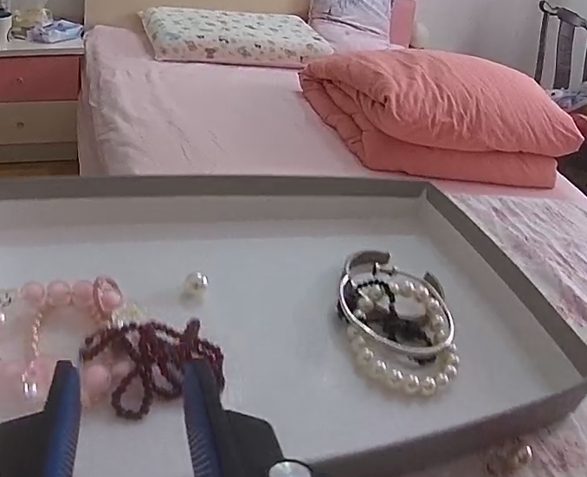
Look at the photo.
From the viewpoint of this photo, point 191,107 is 1.34 metres away.
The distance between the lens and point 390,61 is 1.34 metres.
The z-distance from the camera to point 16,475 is 0.07 metres.
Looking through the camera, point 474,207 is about 0.47 metres away.
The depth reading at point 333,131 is 1.40 metres.
